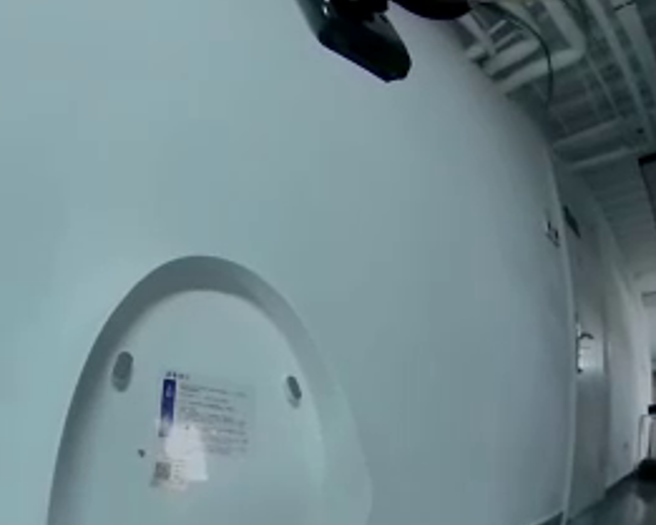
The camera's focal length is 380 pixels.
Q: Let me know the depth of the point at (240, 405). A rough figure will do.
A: about 49cm
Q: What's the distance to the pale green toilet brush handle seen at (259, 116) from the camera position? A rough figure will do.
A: not in frame
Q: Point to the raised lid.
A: (189, 448)
